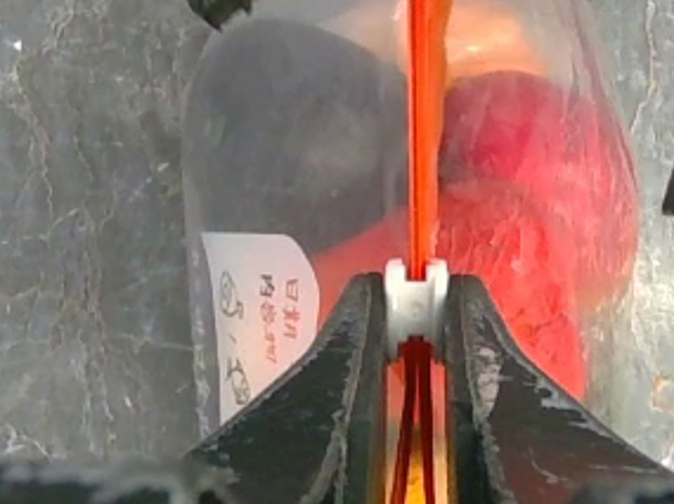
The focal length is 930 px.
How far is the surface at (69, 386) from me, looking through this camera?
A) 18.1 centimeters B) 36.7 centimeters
B
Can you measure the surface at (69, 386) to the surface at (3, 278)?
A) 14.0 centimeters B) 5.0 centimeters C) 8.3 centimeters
B
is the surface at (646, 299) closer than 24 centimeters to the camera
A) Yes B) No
B
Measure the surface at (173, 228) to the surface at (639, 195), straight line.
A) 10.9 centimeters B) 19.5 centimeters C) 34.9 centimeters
B
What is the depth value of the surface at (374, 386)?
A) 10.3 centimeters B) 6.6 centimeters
A
